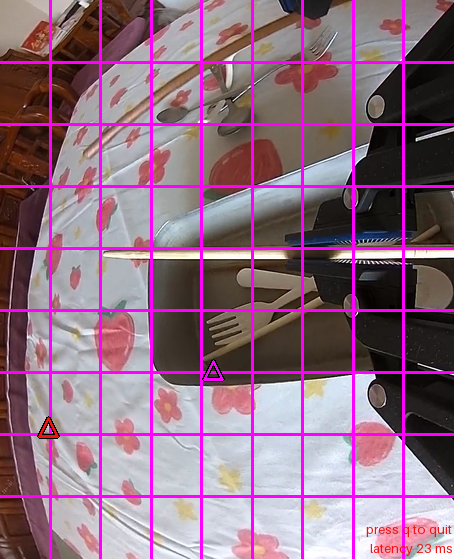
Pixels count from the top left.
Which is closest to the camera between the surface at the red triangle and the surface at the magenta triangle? the surface at the magenta triangle
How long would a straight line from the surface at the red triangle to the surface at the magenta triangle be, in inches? approximately 15.2 inches
